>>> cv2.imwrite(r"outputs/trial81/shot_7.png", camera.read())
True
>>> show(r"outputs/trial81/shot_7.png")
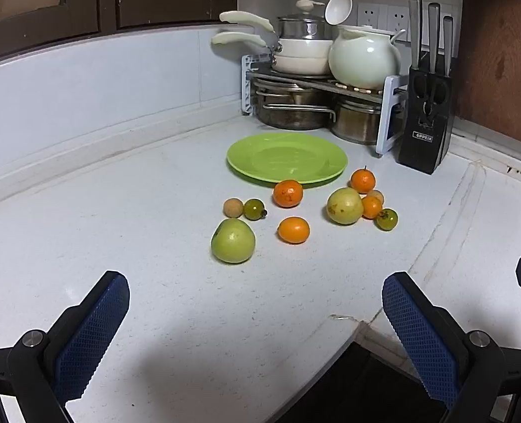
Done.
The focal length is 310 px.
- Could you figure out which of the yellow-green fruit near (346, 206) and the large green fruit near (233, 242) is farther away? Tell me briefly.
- I think the yellow-green fruit.
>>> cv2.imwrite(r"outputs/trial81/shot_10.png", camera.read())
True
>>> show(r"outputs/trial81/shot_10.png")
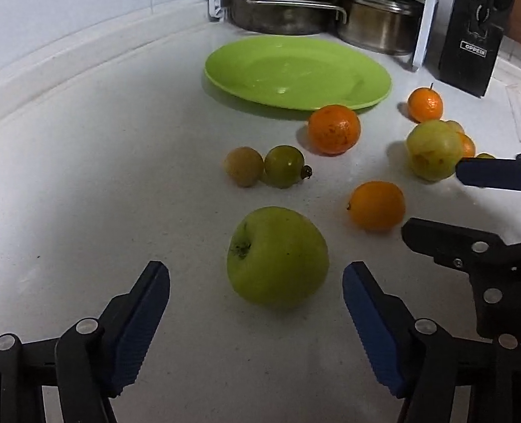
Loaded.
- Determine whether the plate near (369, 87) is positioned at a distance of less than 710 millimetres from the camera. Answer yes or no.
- yes
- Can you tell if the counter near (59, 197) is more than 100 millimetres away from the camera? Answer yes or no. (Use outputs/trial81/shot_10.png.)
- yes
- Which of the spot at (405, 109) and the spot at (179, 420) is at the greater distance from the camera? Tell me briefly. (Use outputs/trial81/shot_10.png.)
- The spot at (405, 109) lies farther out.
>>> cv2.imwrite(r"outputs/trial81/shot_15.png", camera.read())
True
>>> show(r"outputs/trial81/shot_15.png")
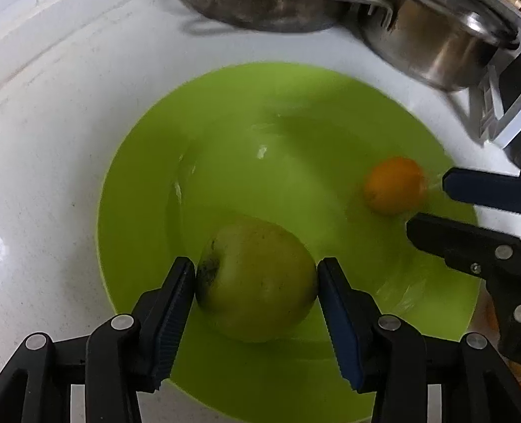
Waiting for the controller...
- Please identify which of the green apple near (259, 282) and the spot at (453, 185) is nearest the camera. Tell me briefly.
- Going with the green apple near (259, 282).
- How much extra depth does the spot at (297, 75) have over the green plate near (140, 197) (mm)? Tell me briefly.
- Something like 53 millimetres.
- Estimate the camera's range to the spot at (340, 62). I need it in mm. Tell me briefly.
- It's roughly 246 millimetres from the lens.
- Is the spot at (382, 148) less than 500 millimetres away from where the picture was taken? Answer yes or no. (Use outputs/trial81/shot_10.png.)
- yes
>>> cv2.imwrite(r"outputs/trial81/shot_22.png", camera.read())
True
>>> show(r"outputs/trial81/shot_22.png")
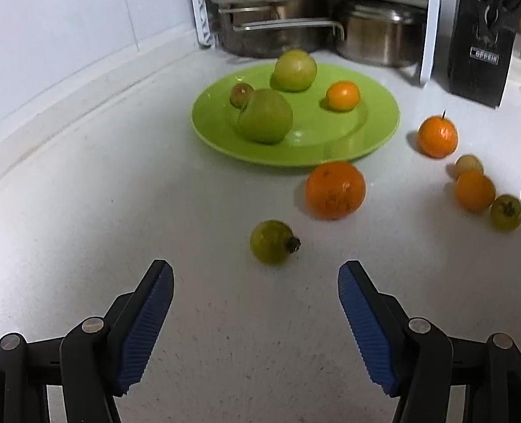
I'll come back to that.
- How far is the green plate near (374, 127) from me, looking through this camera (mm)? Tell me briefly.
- I'd estimate 271 millimetres.
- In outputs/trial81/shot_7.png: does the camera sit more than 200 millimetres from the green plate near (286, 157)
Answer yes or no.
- yes
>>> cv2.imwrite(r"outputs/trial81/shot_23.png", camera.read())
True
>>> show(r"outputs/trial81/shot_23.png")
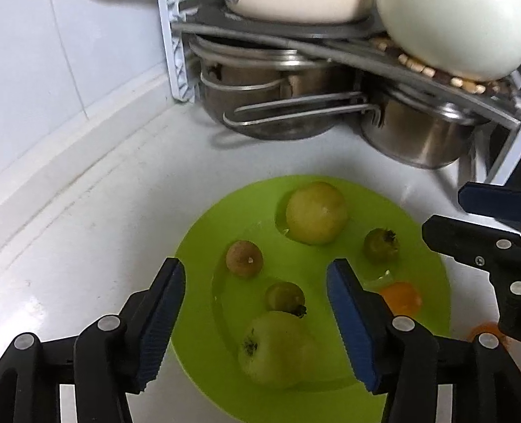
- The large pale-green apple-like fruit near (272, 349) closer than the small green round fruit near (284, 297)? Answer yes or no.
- yes
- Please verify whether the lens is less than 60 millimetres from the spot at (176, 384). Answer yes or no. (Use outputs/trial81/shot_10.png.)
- no
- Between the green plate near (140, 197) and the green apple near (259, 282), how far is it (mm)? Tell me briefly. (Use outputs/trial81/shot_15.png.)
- roughly 83 millimetres
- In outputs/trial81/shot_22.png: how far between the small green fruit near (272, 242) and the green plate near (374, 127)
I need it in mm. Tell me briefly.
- Approximately 166 millimetres.
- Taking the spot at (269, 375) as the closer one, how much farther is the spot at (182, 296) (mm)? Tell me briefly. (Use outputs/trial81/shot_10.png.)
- Roughly 27 millimetres.
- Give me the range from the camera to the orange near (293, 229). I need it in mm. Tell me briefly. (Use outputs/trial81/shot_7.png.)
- The camera is 367 millimetres from the orange near (293, 229).
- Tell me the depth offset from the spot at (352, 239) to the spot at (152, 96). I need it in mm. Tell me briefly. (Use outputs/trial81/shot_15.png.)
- Roughly 35 millimetres.
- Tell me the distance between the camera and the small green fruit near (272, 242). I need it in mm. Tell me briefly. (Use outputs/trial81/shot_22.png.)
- About 184 millimetres from the camera.
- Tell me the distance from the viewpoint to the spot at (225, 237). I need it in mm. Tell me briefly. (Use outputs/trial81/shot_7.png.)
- The camera is 327 millimetres from the spot at (225, 237).
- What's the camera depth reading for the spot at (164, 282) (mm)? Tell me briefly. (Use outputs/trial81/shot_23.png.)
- I'd say 100 millimetres.
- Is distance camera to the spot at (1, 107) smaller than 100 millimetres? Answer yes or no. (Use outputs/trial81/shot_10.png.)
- no
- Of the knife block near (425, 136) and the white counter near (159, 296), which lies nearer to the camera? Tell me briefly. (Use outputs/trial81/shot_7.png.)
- The white counter is nearer.
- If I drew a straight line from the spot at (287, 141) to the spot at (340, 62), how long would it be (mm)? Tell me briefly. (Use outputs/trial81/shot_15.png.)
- Around 120 millimetres.
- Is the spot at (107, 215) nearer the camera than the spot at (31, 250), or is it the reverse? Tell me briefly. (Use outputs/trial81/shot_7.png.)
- The spot at (31, 250) sits closer.
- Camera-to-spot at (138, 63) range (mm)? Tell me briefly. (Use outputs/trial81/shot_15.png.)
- Roughly 215 millimetres from the viewpoint.
